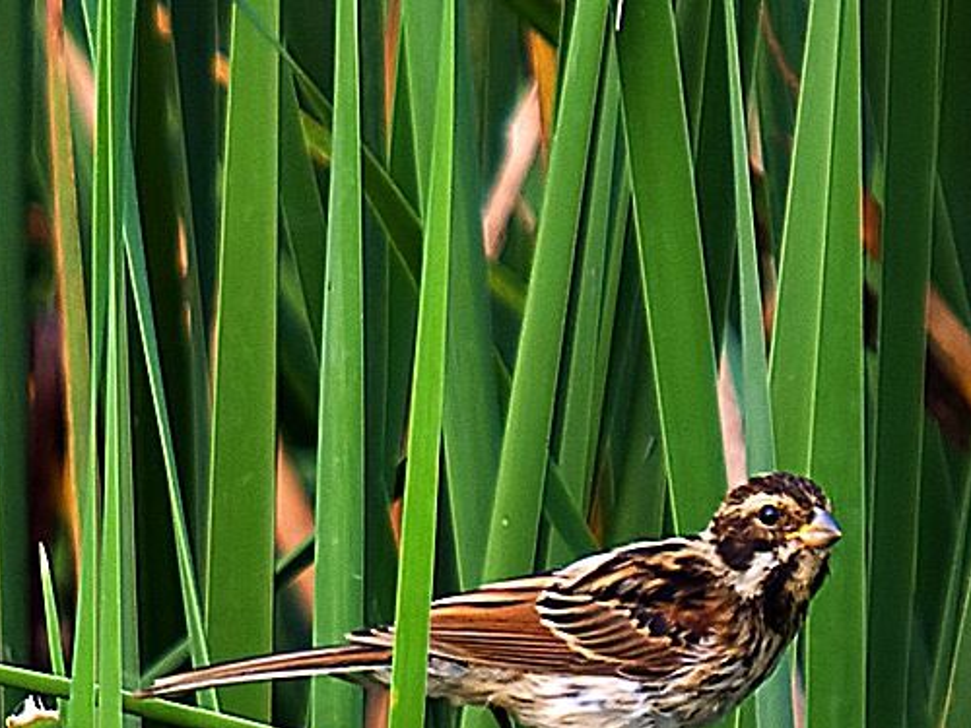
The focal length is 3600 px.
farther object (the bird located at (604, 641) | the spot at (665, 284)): The bird located at (604, 641).
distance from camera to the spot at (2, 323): 28 inches.
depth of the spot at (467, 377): 26 inches.
